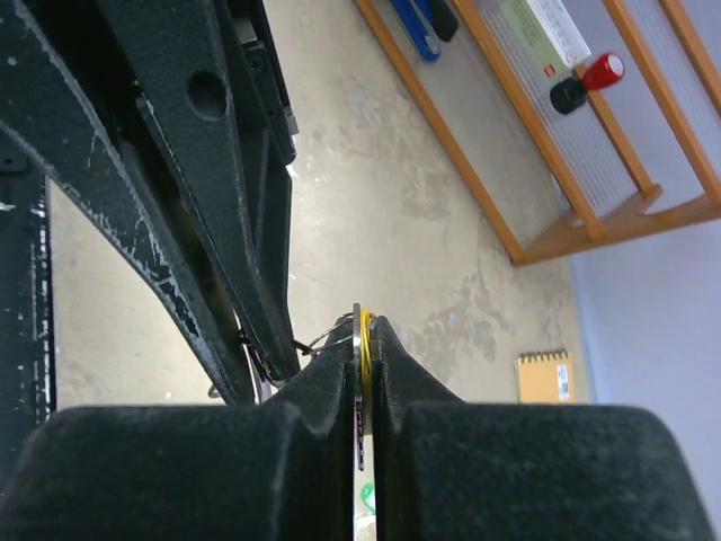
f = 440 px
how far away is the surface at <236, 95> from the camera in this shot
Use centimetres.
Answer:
Approximately 11.7 centimetres.
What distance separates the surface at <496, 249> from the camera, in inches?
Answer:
Approximately 25.9 inches.
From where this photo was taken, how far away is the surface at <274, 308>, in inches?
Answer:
Approximately 5.1 inches.
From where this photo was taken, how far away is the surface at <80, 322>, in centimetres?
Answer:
Approximately 43.4 centimetres.
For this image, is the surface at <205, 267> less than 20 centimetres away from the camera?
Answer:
Yep.
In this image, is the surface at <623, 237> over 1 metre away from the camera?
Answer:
Nope.
